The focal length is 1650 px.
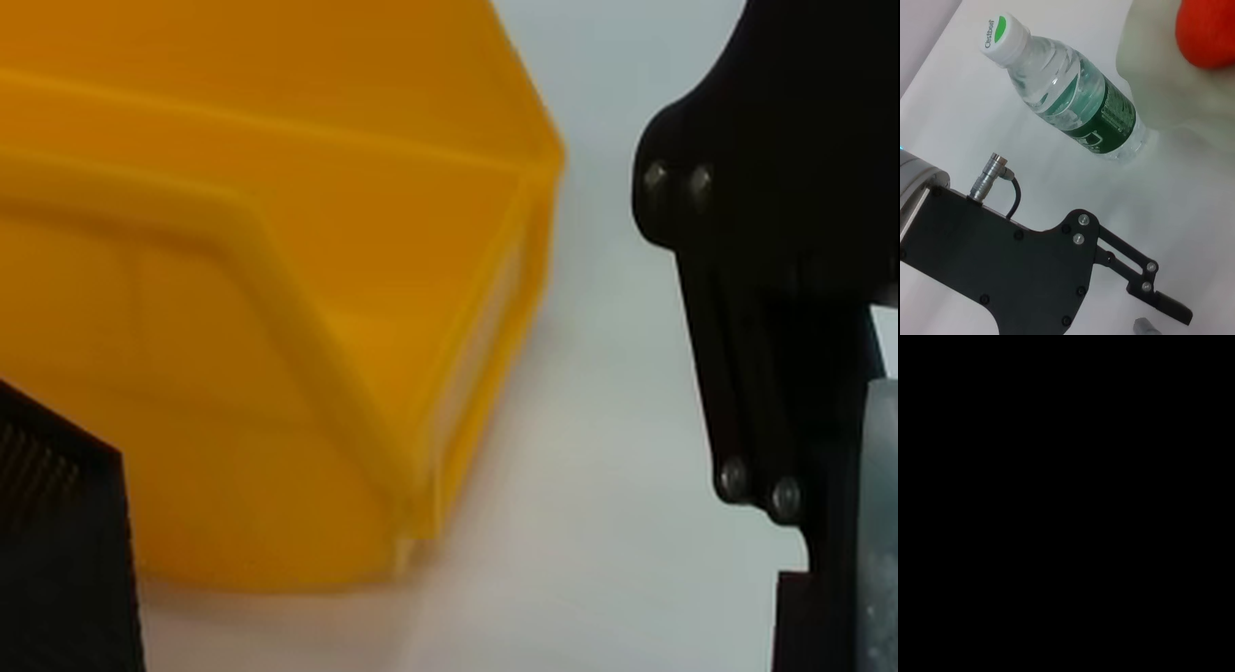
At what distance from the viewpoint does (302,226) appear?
1.493ft

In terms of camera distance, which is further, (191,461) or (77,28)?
(77,28)

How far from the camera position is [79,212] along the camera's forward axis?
1.045 feet

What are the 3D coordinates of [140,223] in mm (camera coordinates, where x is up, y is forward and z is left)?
(21, 316, 59)

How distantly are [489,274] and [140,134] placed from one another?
0.396 ft

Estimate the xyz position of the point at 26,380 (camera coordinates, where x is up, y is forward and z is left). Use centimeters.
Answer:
(-1.0, 35.6, 9.0)

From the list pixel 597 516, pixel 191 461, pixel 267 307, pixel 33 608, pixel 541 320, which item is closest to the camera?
pixel 33 608

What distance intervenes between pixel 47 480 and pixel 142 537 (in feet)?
0.35

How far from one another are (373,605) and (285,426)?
0.214 ft

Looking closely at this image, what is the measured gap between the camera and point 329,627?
38.0cm

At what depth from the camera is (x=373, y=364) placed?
0.45 metres

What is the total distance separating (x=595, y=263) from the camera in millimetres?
503

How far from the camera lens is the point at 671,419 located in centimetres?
44.5

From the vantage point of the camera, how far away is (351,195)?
0.45m

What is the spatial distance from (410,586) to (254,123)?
135 millimetres

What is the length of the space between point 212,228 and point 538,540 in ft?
0.45

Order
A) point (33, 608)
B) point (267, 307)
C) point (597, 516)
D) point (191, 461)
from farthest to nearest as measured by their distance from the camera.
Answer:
point (597, 516) > point (191, 461) > point (267, 307) > point (33, 608)

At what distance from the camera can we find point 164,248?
31.8 cm

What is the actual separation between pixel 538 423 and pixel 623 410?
0.02 m

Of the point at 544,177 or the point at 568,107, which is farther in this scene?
the point at 568,107

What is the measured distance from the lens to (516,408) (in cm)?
44.7

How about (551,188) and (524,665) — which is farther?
(551,188)

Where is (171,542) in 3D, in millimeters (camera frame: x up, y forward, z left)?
(-47, 378, 63)
